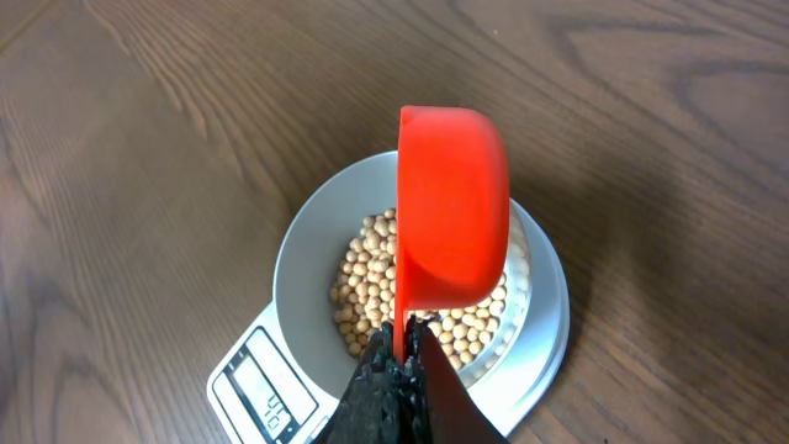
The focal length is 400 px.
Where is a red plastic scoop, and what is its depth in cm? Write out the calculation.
Location: (453, 179)
Edges: (397, 233), (506, 236)
Apparent span = sqrt((506 - 397)^2 + (236 - 233)^2) = 109 px
True span: about 2.8 cm
Depth = focal length * true span / apparent span = 400 * 2.8 / 109 = 10.3 cm
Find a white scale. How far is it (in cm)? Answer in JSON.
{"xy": [273, 406], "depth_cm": 24.0}
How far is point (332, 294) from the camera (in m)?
0.221
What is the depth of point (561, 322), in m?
0.193
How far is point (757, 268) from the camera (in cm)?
20.2
